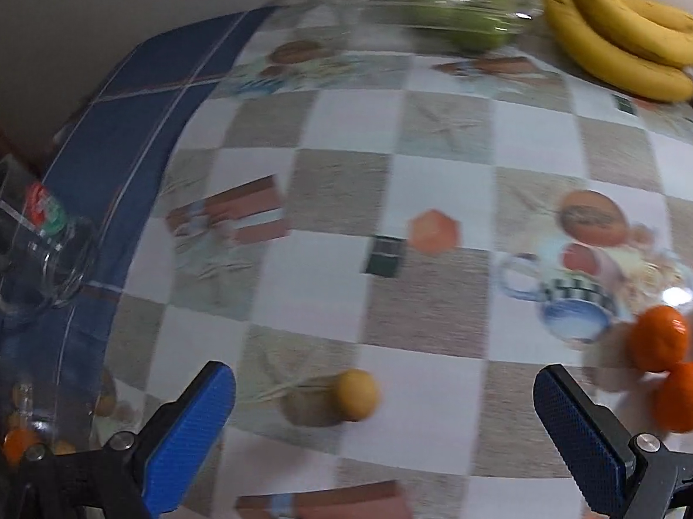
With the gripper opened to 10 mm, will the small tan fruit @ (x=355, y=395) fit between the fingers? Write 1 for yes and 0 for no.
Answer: 0
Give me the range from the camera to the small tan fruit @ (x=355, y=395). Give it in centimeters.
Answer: Close to 15.7 cm.
